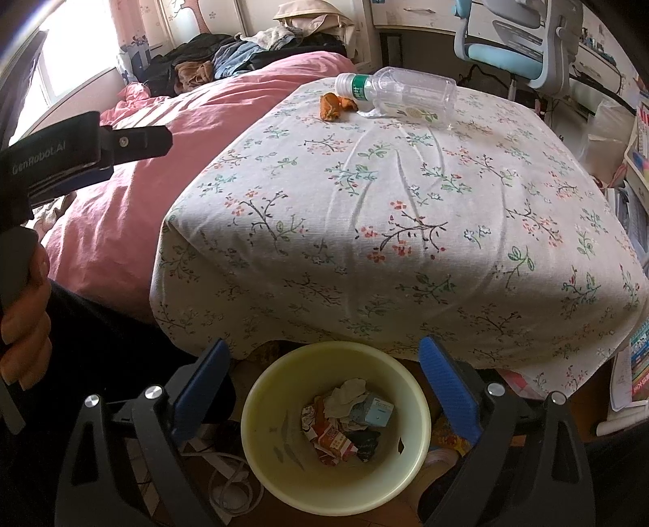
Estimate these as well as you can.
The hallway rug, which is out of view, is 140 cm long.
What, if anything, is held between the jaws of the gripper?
Nothing
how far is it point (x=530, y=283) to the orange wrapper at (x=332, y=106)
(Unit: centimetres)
Roughly 31.8 cm.
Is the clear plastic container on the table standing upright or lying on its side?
The container is lying on its side.
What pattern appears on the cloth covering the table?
Floral sprigs and branches
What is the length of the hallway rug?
The hallway rug is 140 cm long.
